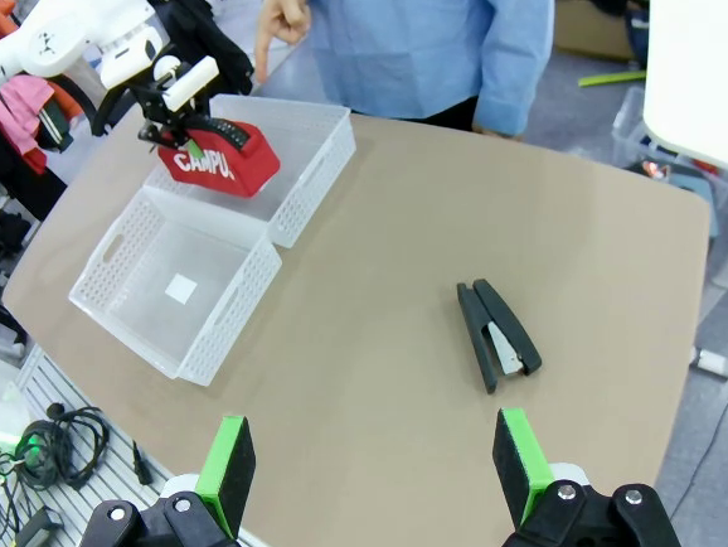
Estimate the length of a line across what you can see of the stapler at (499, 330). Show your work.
Physical size ≈ 5.3 cm
Endpoints: (472, 339), (520, 324)
Size in the image = √((520 − 472)² + (339 − 324)²) = 50 px
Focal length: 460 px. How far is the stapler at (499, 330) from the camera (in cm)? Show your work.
Distance from the camera = focal length × physical size ÷ size in the image = 460 × 5.3 ÷ 50 = 48.8 cm
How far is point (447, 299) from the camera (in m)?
0.517
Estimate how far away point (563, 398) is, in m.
0.430
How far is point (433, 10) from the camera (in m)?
0.561
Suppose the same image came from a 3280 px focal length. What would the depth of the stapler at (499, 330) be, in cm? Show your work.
Distance from the camera = focal length × physical size ÷ size in the image = 3280 × 5.3 ÷ 50 = 347.7 cm
